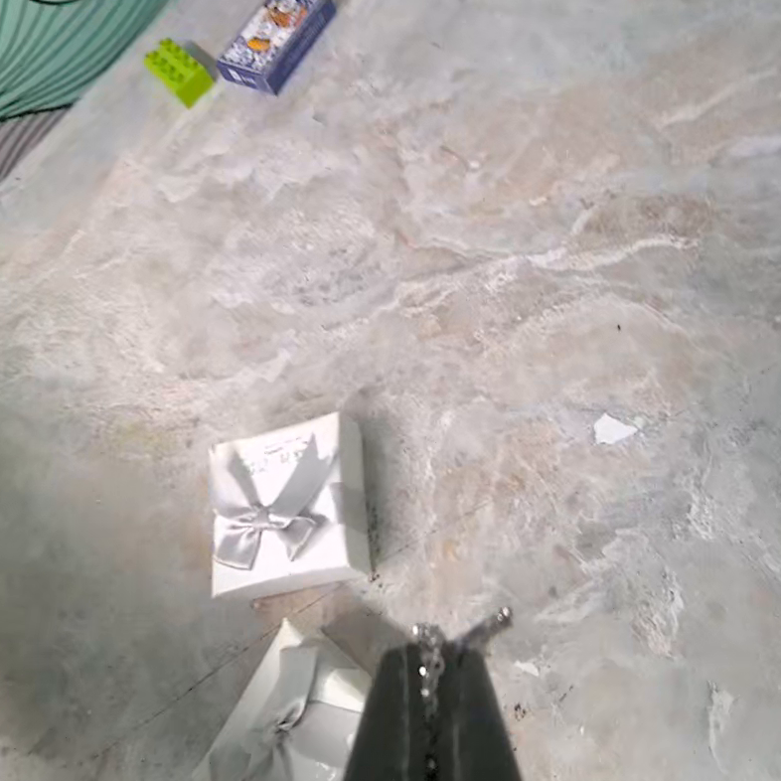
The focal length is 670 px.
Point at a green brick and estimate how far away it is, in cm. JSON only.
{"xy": [184, 75], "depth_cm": 55.2}
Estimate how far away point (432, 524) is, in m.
0.347
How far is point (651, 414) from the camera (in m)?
0.341
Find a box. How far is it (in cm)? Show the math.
Position in the image: (283, 480)
Opposite edges: (211, 512), (365, 500)
Size in the image = √((365 - 211)² + (512 - 500)²) = 154 px
Real size ≈ 7.8 cm
Distance from the camera = focal length × real size / size in the image = 670 × 7.8 / 154 = 33.9 cm
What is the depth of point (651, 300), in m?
0.368
